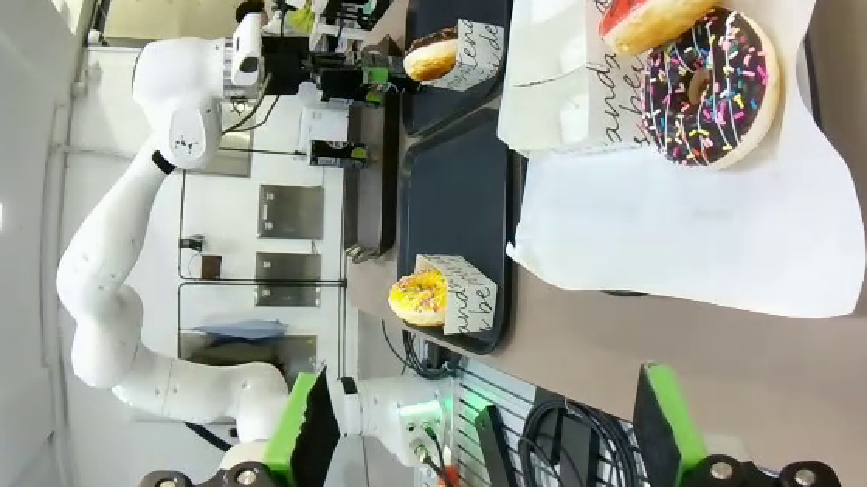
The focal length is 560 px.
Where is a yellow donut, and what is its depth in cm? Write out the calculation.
Location: (416, 298)
Endpoints: (417, 272), (417, 324)
Apparent span = 324 − 272 = 52 px
True span ≈ 5.8 cm
Depth = focal length × true span / apparent span = 560 × 5.8 / 52 = 62.5 cm
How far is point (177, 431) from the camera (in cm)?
368.1
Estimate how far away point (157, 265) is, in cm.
385.6
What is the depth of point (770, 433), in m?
0.27
